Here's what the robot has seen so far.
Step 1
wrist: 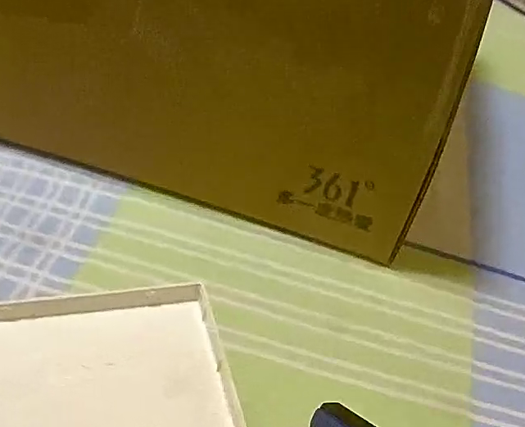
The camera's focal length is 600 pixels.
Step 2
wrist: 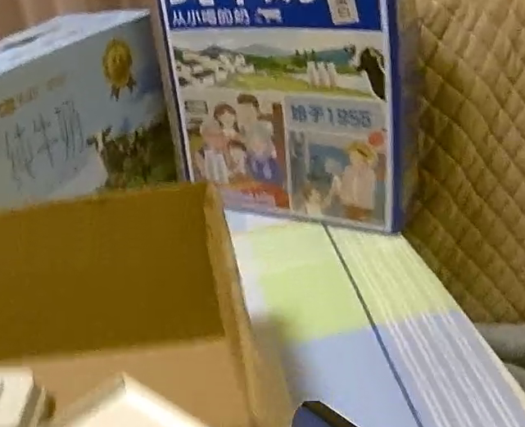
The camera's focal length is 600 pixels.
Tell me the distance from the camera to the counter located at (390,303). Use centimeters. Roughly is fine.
47 centimetres
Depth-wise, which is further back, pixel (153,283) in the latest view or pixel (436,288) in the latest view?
pixel (436,288) in the latest view
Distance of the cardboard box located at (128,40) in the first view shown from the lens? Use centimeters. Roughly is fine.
20 centimetres
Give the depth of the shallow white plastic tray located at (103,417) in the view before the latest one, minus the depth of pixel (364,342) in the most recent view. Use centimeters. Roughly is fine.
-27 centimetres
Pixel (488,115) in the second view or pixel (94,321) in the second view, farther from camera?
pixel (488,115) in the second view
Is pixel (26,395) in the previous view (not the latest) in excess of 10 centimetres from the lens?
yep
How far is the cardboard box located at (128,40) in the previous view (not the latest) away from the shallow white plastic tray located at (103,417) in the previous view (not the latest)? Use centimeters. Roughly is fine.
12 centimetres
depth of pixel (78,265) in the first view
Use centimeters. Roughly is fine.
21 centimetres
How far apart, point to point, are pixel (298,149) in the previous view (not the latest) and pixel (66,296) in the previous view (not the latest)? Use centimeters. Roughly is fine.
9 centimetres
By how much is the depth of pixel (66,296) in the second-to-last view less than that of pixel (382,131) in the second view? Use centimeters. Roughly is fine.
32 centimetres
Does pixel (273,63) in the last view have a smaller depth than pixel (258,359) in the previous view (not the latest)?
nope
